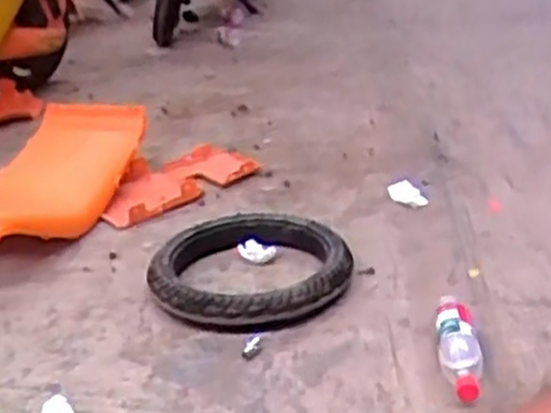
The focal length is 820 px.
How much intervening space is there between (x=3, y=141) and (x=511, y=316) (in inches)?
65.79

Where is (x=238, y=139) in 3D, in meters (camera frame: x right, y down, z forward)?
(-0.102, -0.186, 2.293)

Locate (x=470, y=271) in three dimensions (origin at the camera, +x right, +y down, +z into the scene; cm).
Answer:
(35.8, 12.0, 150.3)

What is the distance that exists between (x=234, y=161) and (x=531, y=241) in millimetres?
821

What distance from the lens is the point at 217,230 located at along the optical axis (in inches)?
63.71

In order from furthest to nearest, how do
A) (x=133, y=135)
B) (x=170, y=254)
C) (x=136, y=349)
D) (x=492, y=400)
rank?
(x=133, y=135) → (x=170, y=254) → (x=136, y=349) → (x=492, y=400)

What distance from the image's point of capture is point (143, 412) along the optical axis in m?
1.167

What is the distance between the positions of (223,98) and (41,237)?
3.595 feet

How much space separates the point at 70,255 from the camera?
167.3 centimetres

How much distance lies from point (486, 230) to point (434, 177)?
28.9 cm

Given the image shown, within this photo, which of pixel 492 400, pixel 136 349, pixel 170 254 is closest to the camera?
pixel 492 400

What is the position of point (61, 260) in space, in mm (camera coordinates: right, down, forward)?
(-427, 107, 1662)

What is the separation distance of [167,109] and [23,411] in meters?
1.430

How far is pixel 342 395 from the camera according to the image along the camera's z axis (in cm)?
121.5

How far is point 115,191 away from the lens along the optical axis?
1.979 m

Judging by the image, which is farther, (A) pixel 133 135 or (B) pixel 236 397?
(A) pixel 133 135

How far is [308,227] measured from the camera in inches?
63.83

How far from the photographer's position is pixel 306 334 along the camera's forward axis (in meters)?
1.380

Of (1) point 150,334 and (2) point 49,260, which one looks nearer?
(1) point 150,334

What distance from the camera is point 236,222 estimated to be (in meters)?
1.645

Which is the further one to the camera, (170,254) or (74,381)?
(170,254)

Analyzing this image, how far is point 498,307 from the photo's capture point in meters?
1.393

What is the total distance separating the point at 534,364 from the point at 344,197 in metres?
0.731
